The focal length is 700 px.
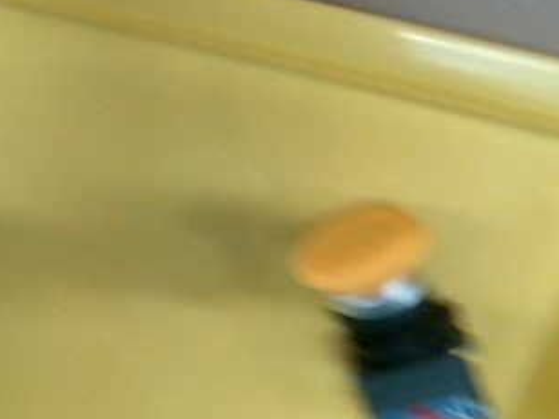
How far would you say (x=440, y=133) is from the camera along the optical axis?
21.9 cm

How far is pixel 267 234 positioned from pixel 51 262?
0.253ft

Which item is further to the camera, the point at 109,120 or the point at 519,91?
the point at 109,120

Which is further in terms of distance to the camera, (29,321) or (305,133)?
(29,321)

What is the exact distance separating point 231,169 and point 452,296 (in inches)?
3.26

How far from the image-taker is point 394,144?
0.22 meters

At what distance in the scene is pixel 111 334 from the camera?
251 mm

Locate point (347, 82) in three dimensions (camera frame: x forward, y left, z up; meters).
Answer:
(0.212, -0.020, 0.038)

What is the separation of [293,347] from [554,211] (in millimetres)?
94

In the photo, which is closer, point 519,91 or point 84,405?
point 519,91

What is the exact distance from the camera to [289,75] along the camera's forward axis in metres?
0.21

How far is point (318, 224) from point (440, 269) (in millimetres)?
41

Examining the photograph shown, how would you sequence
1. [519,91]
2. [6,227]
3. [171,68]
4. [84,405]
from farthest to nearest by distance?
[84,405] > [6,227] > [171,68] > [519,91]

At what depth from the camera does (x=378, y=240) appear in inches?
8.36

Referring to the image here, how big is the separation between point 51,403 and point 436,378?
0.14 m

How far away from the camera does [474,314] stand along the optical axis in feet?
0.79

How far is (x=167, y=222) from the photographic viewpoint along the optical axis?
0.766 ft

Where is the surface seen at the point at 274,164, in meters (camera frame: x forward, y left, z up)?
(0.225, 0.002, 0.014)

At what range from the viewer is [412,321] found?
0.724 feet

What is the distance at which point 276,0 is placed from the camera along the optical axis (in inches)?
7.20

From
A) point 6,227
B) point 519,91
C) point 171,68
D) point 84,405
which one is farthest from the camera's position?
point 84,405

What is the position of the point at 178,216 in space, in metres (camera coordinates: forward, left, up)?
(0.233, 0.034, -0.002)

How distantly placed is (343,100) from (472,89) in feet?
0.13
